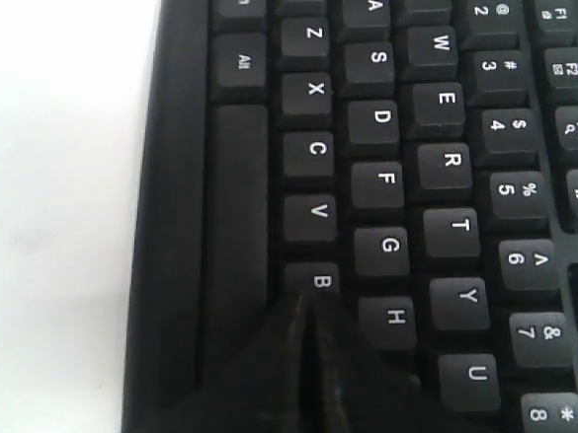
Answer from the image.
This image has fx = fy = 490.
1. Are the gripper and the keyboard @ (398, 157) aligned to within 3 centimetres? True or false?
False
2. Is the keyboard beyond where the jaws end up after a 7 centimetres advance along their pointing direction? True or false?
False
